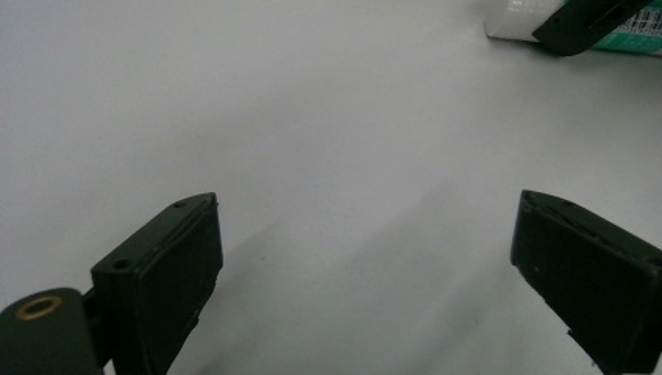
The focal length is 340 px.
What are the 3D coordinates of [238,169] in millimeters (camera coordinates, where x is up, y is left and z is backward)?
(7, 35, -129)

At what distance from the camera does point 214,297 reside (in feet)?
0.349

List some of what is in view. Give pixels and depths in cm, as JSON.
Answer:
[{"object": "glue stick", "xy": [516, 19], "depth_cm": 16.3}]

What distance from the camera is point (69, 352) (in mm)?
48

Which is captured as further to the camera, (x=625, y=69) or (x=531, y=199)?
(x=625, y=69)

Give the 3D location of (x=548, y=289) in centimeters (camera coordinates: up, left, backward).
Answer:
(-2.4, -5.2, -7.9)

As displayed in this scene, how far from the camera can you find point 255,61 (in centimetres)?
15.7

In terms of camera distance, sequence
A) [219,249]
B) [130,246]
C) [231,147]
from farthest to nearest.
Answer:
[231,147]
[219,249]
[130,246]

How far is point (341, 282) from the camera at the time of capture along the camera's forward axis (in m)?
0.111

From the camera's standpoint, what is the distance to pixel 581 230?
7.0cm

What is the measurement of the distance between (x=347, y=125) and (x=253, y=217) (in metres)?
0.055

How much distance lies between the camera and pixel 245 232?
4.62 inches

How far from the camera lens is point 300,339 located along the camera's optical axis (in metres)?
0.102

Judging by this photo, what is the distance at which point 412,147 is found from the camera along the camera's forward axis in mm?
138

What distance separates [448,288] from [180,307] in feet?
0.269

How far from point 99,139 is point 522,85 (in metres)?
0.186

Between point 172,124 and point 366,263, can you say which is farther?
point 172,124
